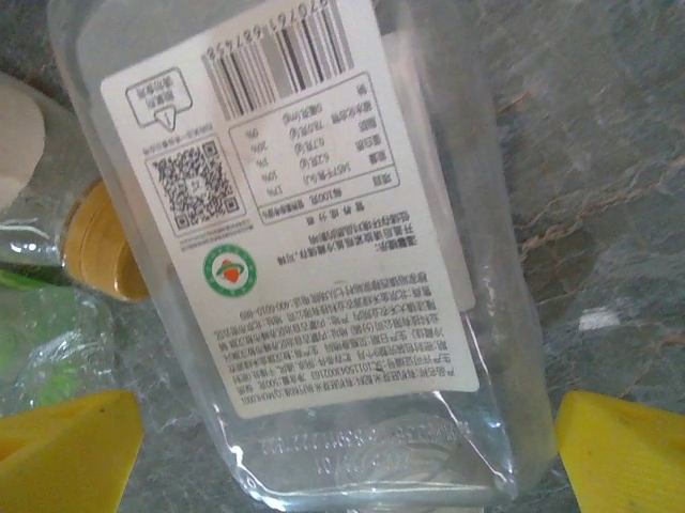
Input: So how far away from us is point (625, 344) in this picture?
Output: approximately 12.5 cm
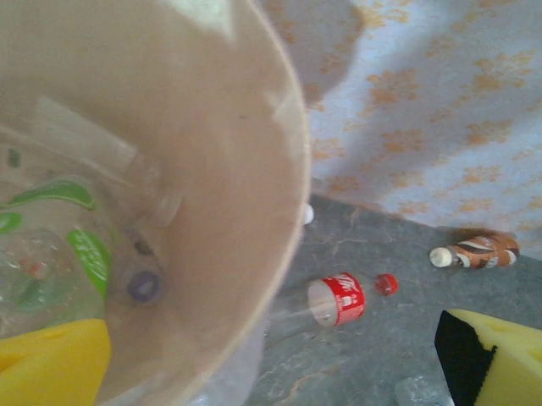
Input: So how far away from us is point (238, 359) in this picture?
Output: approximately 12.4 cm
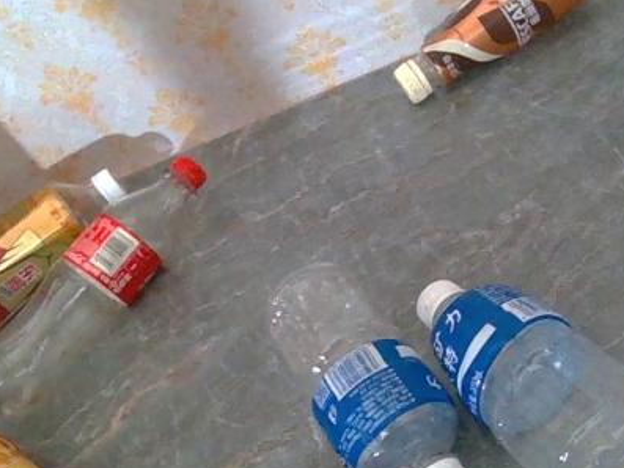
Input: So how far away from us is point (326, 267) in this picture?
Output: approximately 36.1 cm
